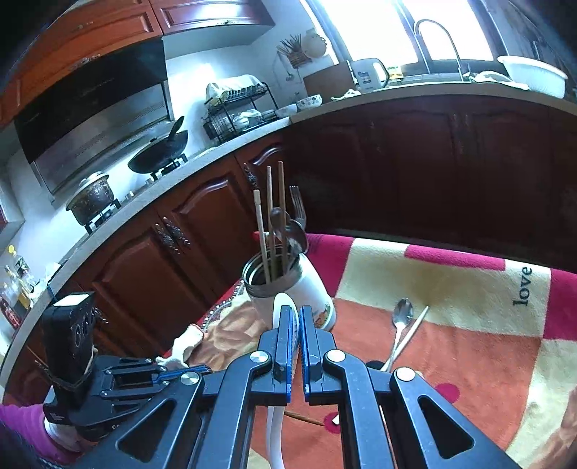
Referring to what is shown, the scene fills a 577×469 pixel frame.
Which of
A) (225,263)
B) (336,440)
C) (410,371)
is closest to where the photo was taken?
(410,371)

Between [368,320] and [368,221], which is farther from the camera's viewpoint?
[368,221]

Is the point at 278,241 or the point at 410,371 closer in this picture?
the point at 410,371

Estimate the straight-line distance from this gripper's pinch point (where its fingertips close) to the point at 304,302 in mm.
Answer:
143

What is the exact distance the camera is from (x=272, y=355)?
0.273ft

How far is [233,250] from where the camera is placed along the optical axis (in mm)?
936

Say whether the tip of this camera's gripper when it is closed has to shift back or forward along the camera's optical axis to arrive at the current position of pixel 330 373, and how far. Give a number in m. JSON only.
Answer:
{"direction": "back", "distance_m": 0.054}

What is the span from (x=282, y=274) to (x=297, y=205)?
100mm

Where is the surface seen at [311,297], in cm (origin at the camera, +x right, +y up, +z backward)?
(2.6, -5.1, -27.6)

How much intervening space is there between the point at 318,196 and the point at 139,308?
3.507ft

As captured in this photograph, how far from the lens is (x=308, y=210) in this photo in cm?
122.1

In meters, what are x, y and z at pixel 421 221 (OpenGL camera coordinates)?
(0.620, 0.166, -0.919)

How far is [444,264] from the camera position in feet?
0.85

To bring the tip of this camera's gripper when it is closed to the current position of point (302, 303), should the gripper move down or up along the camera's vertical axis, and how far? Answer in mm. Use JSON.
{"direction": "down", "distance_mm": 22}

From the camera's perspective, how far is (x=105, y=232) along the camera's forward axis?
1.778 feet

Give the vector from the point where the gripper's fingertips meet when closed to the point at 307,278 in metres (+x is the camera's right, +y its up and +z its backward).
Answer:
(0.019, 0.009, -0.141)

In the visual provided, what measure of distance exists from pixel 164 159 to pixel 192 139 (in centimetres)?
47.9

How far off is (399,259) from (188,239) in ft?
2.40

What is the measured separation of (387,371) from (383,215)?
0.96 metres

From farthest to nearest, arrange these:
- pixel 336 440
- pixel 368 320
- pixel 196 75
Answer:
pixel 196 75
pixel 368 320
pixel 336 440

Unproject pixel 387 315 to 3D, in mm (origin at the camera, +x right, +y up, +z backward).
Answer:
(139, -85, -294)

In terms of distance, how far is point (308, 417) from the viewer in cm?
22.2

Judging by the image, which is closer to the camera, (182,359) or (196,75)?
(182,359)

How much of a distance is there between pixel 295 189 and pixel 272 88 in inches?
68.97

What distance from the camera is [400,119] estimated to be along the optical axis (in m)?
0.67

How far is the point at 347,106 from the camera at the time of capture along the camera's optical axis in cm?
76.5

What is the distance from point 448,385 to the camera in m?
0.18
